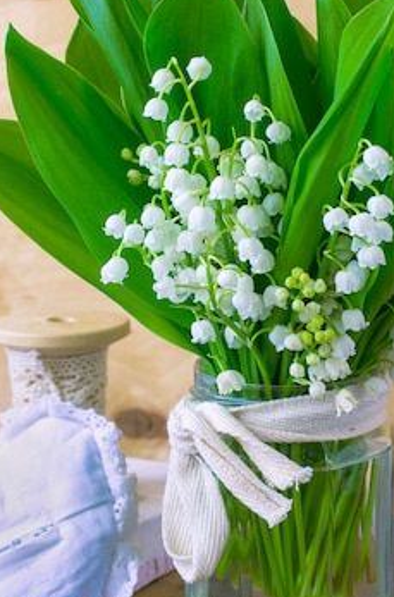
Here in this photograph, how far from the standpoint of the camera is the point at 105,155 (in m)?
0.56

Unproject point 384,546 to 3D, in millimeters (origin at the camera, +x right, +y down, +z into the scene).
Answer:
(95, 125, 607)

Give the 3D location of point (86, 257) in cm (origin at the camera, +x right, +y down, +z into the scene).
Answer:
(-6, -2, 61)

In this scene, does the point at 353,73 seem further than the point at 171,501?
No

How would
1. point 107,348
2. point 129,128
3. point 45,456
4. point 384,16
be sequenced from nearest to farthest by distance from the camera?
point 384,16 < point 129,128 < point 45,456 < point 107,348

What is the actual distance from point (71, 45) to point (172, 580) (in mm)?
383

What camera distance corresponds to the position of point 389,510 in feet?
2.01

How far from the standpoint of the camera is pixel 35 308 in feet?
3.33

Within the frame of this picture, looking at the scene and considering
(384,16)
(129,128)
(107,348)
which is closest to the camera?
(384,16)

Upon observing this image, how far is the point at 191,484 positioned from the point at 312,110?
0.19 meters

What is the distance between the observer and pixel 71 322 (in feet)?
2.69

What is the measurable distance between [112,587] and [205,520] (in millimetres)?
158

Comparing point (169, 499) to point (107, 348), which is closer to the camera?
point (169, 499)

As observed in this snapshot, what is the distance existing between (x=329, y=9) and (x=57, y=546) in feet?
1.13

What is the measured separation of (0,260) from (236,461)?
20.0 inches

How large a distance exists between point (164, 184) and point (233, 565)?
20 cm

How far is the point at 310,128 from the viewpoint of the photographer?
569 mm

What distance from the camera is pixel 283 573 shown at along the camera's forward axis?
58 centimetres

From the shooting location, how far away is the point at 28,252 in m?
1.01

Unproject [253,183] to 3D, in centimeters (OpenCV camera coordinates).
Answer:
(2, -5, 51)

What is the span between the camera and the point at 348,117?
49cm

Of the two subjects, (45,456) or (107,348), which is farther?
(107,348)

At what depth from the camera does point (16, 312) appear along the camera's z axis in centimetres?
102
